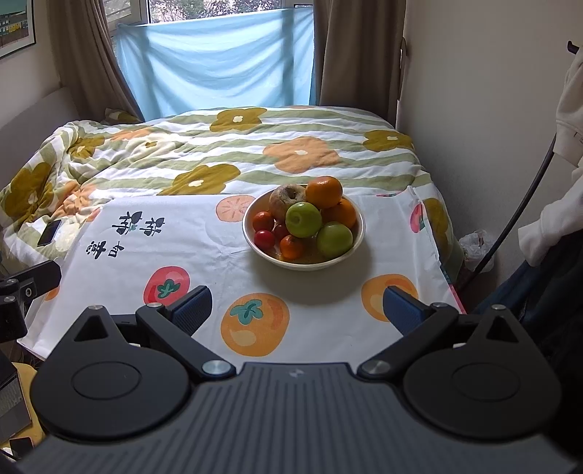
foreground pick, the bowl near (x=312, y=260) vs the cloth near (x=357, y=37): bowl
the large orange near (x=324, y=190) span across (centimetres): 6
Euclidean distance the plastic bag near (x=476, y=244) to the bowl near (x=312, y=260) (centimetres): 70
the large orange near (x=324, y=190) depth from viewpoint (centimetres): 41
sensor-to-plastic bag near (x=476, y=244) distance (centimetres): 78
